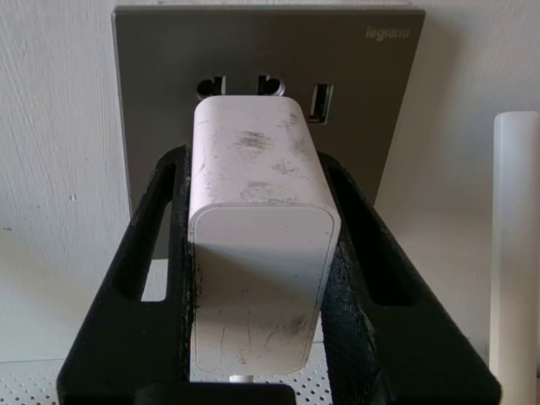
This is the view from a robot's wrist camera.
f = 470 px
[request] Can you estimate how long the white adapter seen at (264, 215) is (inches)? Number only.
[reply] 2.8
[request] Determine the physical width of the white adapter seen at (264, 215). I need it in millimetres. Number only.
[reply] 29
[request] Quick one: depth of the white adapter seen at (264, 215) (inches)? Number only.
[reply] 3.5
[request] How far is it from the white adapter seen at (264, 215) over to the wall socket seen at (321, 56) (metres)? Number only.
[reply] 0.068
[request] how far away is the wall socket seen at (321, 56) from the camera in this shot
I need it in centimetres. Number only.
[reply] 13.7
